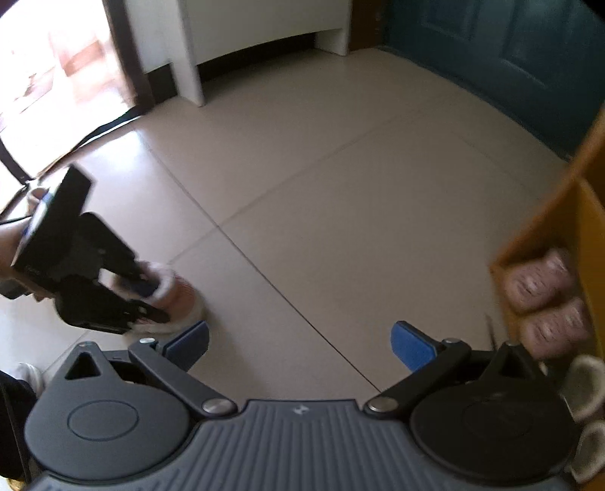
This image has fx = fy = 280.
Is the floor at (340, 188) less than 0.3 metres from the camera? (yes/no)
No.
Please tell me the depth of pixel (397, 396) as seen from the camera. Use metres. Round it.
Roughly 0.06 metres.
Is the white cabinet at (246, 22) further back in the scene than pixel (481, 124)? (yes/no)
No.
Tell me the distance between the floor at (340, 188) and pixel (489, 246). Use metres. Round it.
Roughly 0.28 metres.
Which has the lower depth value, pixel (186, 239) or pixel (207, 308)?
Pixel (207, 308).
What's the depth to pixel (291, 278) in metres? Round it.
Roughly 0.38 metres.
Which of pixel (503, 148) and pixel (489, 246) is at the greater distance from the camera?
Pixel (503, 148).
